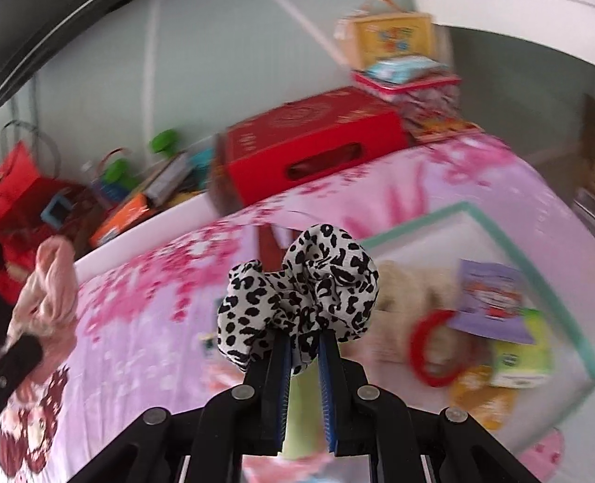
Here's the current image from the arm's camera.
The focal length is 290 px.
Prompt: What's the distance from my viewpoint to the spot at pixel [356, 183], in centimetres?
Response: 40.3

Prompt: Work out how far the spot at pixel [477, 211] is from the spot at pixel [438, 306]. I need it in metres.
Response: 0.129

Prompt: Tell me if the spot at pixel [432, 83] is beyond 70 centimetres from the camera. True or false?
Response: false

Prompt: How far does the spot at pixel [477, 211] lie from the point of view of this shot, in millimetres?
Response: 262

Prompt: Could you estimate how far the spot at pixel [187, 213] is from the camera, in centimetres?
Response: 46.3

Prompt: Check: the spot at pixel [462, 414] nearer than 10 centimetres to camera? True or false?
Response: true

